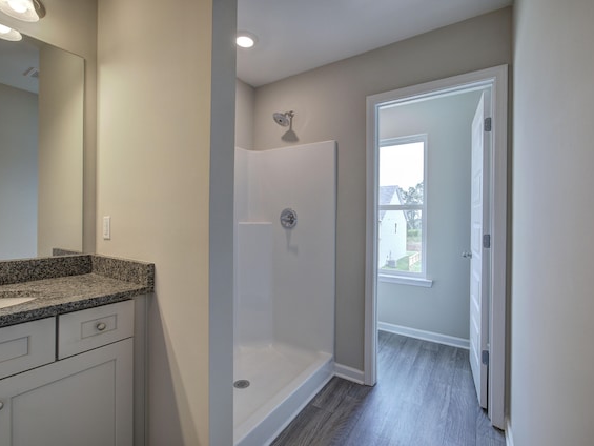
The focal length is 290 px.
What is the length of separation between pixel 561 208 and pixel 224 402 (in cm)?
134

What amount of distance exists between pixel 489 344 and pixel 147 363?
1.91 m

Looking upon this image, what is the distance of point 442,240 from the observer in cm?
292

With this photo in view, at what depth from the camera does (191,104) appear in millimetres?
1177

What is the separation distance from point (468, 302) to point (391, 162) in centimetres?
162

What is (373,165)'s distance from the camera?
212 centimetres

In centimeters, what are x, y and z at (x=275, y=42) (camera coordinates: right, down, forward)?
(-15, -127, 206)

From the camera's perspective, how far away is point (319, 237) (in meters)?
2.38

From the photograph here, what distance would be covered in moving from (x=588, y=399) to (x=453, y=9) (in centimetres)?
198

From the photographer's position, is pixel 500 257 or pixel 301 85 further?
pixel 301 85

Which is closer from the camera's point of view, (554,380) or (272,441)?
(554,380)

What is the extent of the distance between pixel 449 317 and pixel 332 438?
1806 millimetres

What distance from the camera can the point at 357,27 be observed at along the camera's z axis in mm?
1903

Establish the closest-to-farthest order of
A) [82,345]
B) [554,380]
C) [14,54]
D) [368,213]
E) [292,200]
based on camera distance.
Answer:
1. [554,380]
2. [82,345]
3. [14,54]
4. [368,213]
5. [292,200]

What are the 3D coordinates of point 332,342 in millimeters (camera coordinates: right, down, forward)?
(283, 943, 2314)

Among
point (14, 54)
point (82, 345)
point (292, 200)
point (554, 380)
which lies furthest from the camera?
point (292, 200)

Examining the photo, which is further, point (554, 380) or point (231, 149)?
point (231, 149)

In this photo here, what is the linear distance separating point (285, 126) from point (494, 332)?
2134 mm

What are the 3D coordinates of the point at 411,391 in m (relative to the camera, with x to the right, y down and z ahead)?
(0.81, 1.20, 2.07)

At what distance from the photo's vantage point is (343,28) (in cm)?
191

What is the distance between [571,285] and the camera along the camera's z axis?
0.75 metres

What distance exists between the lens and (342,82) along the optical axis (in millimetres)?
2282

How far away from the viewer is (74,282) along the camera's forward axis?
4.58 feet
